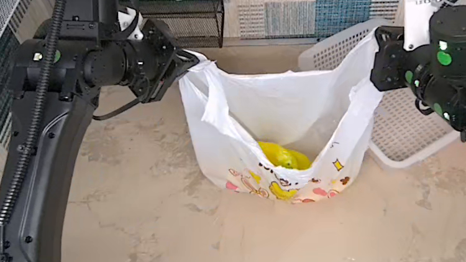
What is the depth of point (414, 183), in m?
0.98
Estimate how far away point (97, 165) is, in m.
1.02
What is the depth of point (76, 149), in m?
0.48
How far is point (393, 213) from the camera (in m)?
0.94
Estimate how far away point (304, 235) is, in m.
0.91
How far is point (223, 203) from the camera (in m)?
0.96
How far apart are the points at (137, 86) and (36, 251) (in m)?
0.28
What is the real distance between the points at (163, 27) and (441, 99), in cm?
36.8
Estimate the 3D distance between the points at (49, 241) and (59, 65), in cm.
16.6
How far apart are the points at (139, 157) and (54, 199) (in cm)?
58.8
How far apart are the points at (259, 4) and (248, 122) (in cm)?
38.8
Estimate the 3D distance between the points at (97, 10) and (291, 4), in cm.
71.2
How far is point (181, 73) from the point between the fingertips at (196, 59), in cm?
5.9
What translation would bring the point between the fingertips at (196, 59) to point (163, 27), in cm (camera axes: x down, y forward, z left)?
-3.8, -8.5, 2.9
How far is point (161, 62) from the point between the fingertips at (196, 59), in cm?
10.3
